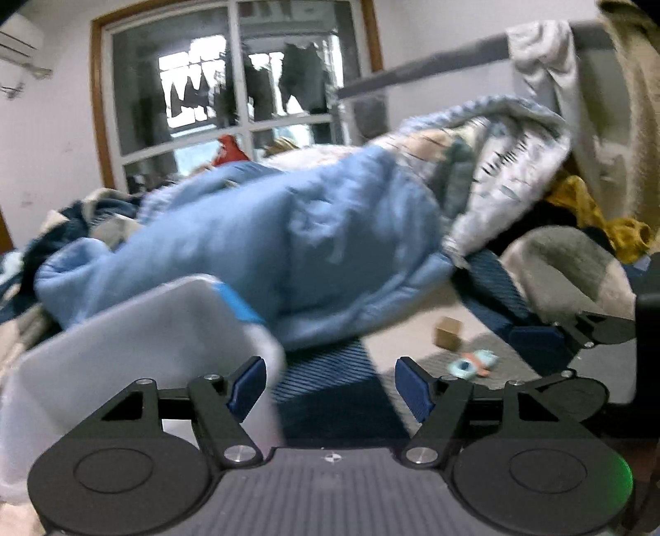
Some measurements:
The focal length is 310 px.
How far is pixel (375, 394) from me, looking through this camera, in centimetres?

33.2 centimetres.

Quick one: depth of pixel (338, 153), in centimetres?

82.9 centimetres.

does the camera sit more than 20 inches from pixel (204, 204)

No.

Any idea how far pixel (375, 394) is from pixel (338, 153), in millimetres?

720 millimetres.

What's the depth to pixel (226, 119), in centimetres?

229.2 centimetres.

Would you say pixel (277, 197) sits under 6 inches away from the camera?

No.

